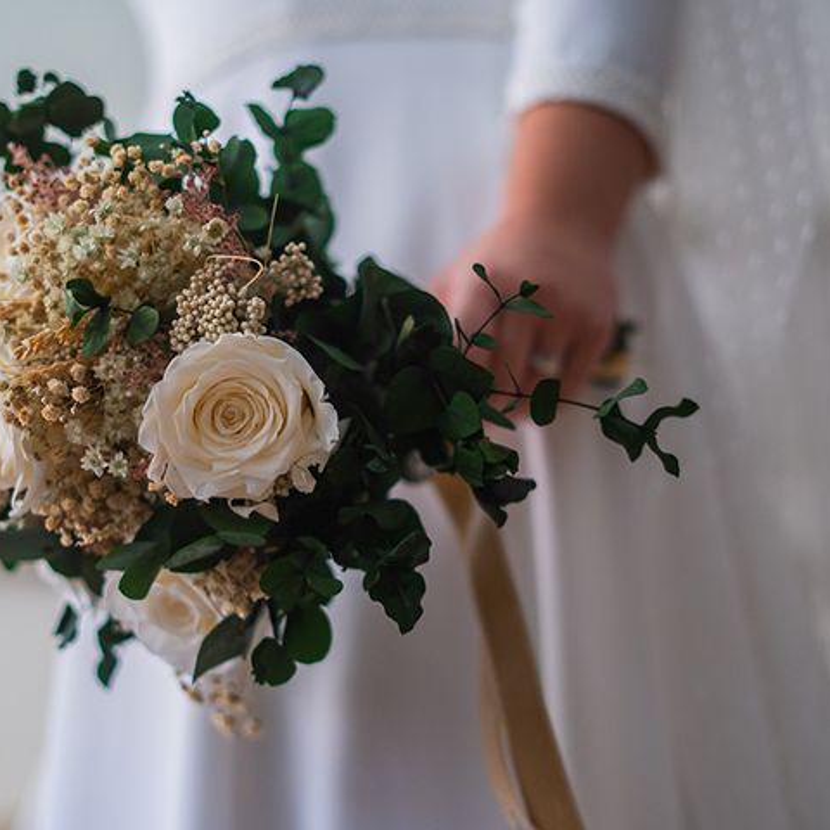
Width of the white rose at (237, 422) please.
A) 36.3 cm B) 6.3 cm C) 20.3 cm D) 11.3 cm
B
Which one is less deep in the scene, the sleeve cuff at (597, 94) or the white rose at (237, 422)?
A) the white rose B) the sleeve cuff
A
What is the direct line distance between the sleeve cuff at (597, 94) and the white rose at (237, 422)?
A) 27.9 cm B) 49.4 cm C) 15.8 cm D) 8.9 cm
A
